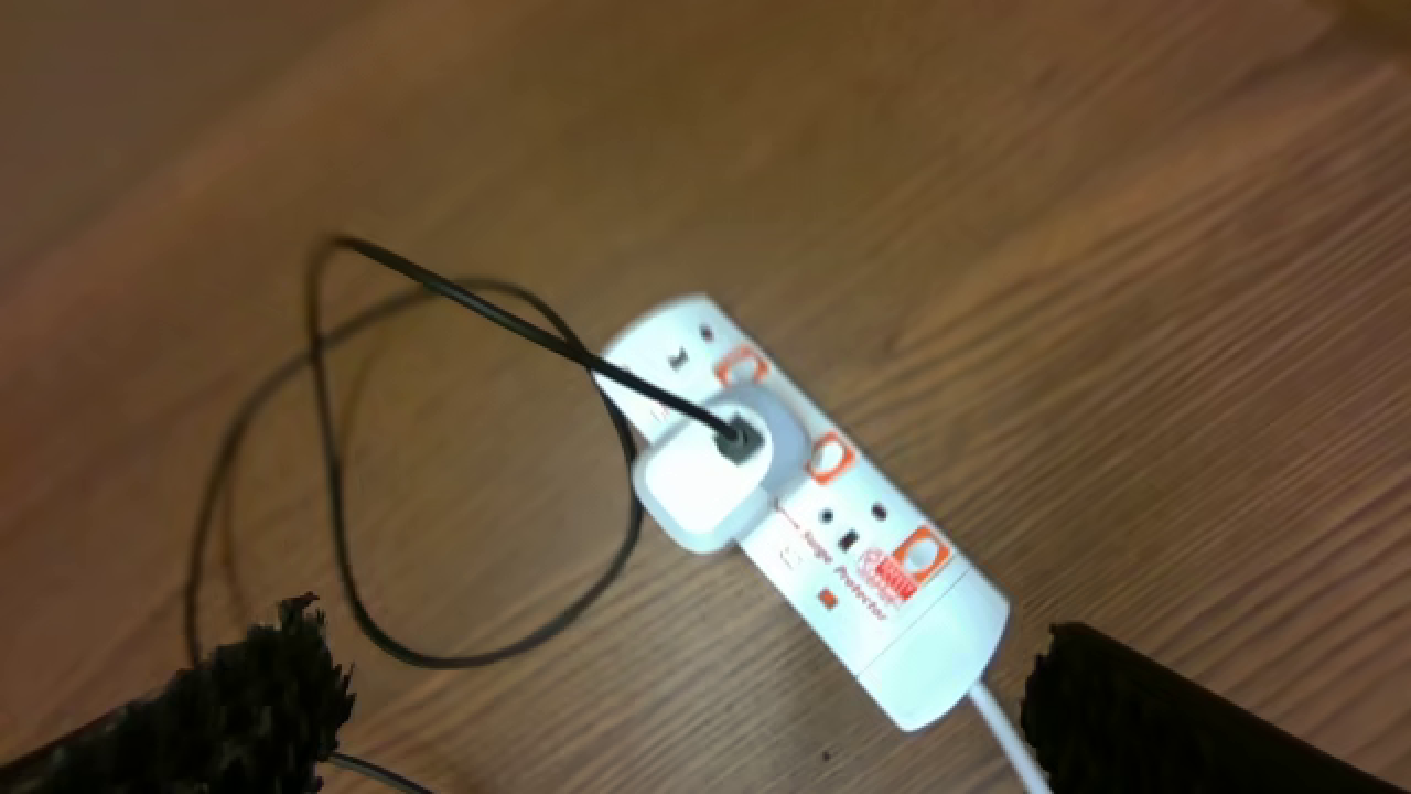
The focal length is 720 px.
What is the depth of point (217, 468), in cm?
39.5
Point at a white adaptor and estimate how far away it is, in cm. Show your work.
Position in the image: (894, 598)
Edges: (614, 340), (966, 693)
Apparent size = √((966 − 614)² + (693 − 340)²) = 499 px
Real size ≈ 20.6 cm
Depth = focal length × real size / apparent size = 720 × 20.6 / 499 = 29.7 cm
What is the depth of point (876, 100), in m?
0.36
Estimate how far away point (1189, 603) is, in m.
0.28
